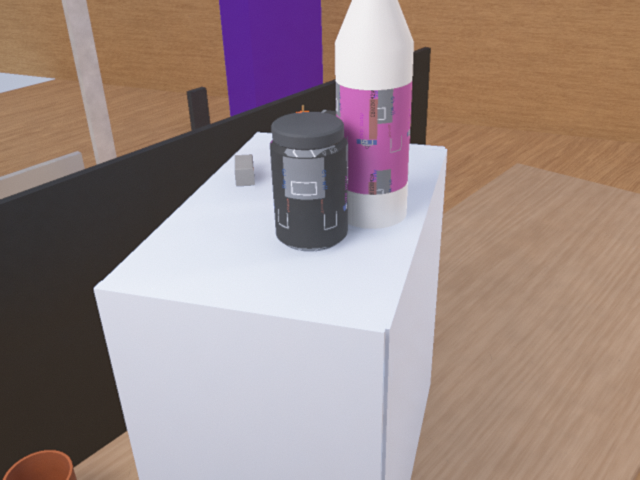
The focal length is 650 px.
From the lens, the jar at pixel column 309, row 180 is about 61.0 cm away.
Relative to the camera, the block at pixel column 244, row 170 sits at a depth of 78.5 cm.
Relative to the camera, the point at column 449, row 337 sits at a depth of 119.7 cm.
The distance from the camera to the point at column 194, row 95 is 396.0 cm.
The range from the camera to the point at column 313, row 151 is 60.0 cm.
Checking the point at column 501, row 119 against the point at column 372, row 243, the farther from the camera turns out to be the point at column 501, row 119.
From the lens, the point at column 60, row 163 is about 302.4 cm away.
